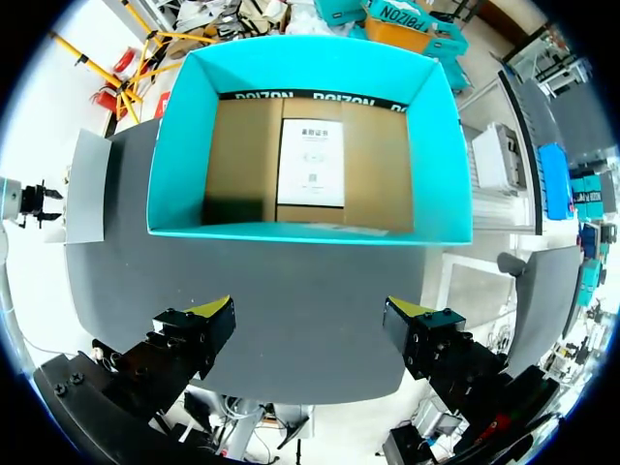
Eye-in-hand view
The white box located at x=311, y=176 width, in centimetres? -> 11.3
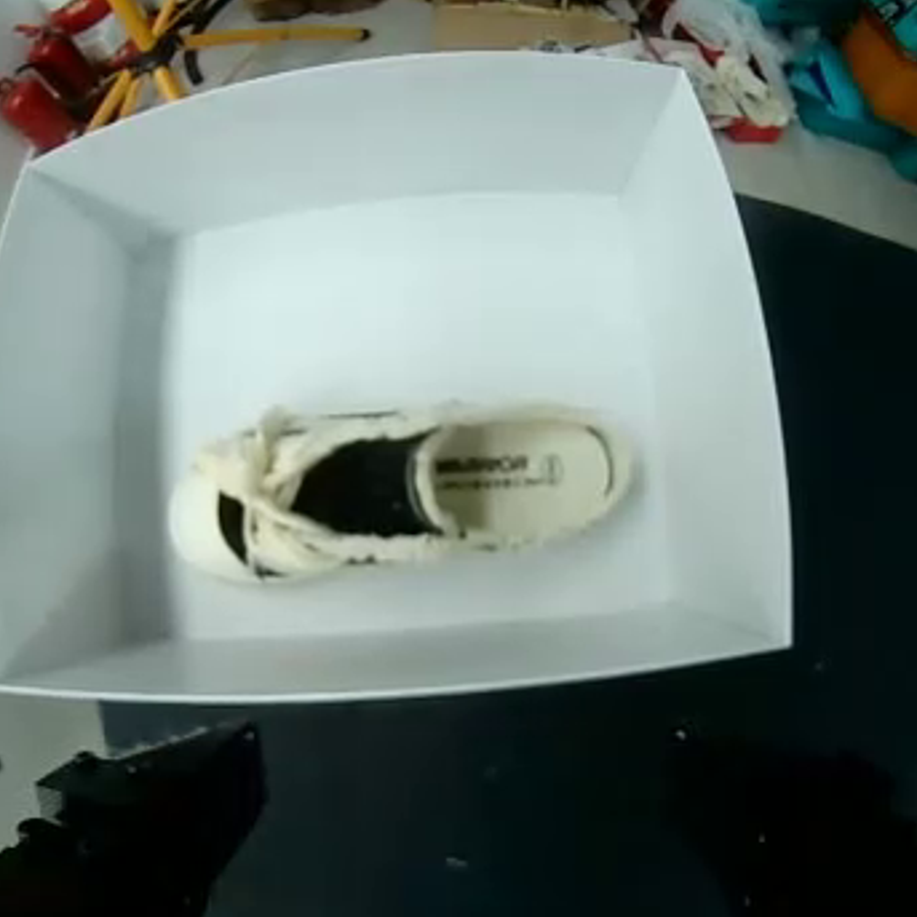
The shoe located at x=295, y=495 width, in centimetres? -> 6.8
